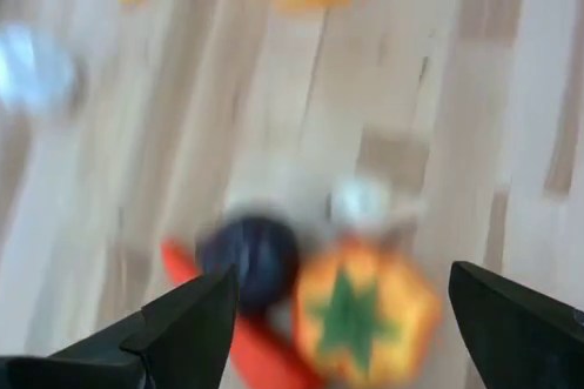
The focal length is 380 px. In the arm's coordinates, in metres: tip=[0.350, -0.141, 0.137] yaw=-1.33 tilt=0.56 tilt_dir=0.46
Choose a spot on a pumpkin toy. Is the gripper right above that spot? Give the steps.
Pumpkin toy: at (363, 316)
Spot straight below the gripper: (353, 285)
Error right in the image ≈ 0.005 m
Error up in the image ≈ -0.015 m
Image right, in the arm's axes = (cos(yaw), sin(yaw)) = (cos(-1.33), sin(-1.33)) = (0.238, -0.971)
Image up, in the arm's axes = (-sin(yaw), cos(yaw)) = (0.971, 0.238)
Move = error right * image right + error up * image up = 0.005 * (0.238, -0.971) + (-0.015) * (0.971, 0.238) = (-0.013, -0.008) m
Goal = tip + move = (0.350, -0.141) + (-0.013, -0.008) = (0.337, -0.149) m
Distance to move = sqrt((-0.013)^2 + (-0.008)^2) = 0.015 m
Lined up (within 0.02 m)? 0.015 < 0.02, so yes
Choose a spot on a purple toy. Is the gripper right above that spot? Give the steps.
Purple toy: at (249, 255)
Spot straight below the gripper: (353, 285)
Error right in the image ≈ -0.055 m
Error up in the image ≈ 0.017 m
Image right, in the arm's axes = (cos(yaw), sin(yaw)) = (cos(-1.33), sin(-1.33)) = (0.238, -0.971)
Image up, in the arm's axes = (-sin(yaw), cos(yaw)) = (0.971, 0.238)
Move = error right * image right + error up * image up = -0.055 * (0.238, -0.971) + 0.017 * (0.971, 0.238) = (0.003, 0.057) m
Goal = tip + move = (0.350, -0.141) + (0.003, 0.057) = (0.353, -0.084) m
Distance to move = sqrt(0.003^2 + 0.057^2) = 0.057 m
Lined up (within 0.02 m)? 0.057 >= 0.02, so no
